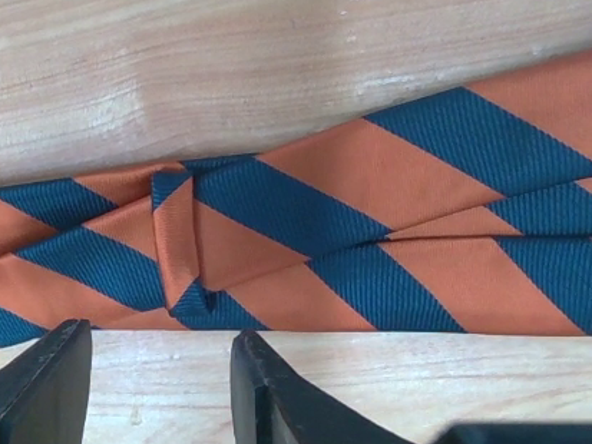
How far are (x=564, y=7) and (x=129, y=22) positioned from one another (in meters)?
0.120

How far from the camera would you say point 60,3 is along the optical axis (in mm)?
183

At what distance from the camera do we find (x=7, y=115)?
0.190 m

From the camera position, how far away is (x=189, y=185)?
7.06 inches

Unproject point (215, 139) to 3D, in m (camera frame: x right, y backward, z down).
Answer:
(-0.025, -0.190, -0.025)

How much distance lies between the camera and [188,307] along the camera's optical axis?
188mm

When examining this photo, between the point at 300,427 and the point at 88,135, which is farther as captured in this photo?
the point at 88,135

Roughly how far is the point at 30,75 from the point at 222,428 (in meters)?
0.135

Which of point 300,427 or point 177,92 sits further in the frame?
point 177,92

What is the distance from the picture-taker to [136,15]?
7.21 inches

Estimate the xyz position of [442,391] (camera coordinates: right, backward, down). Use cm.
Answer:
(4.6, -20.5, 5.5)

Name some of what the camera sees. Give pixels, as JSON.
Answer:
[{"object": "flat tie", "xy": [383, 228]}]

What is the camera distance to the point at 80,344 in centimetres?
13.2

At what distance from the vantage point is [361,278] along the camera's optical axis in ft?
0.627

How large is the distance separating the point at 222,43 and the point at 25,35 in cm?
6.3

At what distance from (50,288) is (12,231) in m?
0.023

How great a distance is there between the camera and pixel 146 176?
18.7 cm
